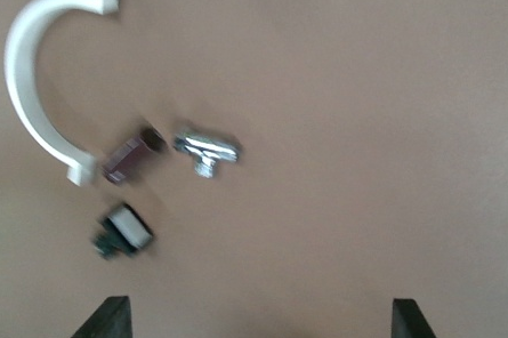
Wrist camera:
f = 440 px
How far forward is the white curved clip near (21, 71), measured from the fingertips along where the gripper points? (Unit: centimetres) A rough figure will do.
27 centimeters

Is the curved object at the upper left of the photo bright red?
No, the curved object at the upper left is white.

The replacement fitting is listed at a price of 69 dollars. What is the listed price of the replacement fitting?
69 dollars

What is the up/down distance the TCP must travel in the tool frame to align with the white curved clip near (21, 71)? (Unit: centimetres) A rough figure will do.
up: 12 centimeters

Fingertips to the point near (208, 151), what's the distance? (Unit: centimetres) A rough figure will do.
26 centimeters

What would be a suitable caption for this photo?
Small assorted parts on a plain surface

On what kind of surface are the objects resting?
The objects are resting on a plain, brownish-beige surface.

